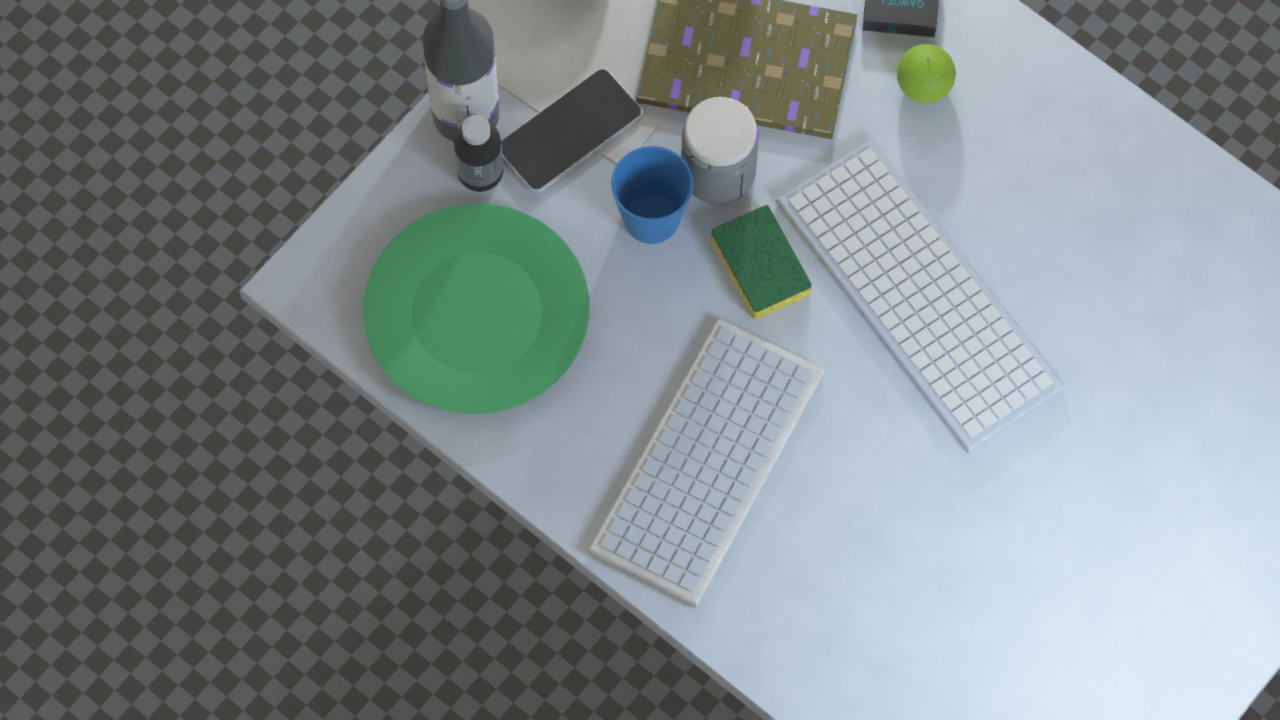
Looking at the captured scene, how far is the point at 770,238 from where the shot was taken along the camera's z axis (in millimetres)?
3699

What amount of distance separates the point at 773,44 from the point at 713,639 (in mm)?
696

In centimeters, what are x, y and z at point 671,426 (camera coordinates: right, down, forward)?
(3.4, 7.2, 363.1)

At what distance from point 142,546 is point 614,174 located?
99.5cm

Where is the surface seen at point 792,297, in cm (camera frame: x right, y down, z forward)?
(16.6, -6.8, 368.2)

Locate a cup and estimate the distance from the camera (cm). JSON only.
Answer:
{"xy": [652, 192], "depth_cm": 374.2}

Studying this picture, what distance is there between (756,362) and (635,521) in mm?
224

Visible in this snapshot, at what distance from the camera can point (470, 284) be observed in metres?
3.70

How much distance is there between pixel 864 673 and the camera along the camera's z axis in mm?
3551

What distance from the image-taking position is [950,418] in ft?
11.94

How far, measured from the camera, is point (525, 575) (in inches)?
169.09

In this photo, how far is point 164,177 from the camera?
4.49 meters

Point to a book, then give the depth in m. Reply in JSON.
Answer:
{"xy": [751, 60], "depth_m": 3.792}

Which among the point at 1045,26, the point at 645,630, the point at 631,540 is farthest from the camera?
the point at 645,630

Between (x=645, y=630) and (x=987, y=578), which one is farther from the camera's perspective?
(x=645, y=630)

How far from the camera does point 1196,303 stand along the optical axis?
12.147 feet

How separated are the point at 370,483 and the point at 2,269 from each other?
0.58 m

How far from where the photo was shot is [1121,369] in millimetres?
3674

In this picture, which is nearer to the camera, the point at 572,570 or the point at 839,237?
the point at 839,237
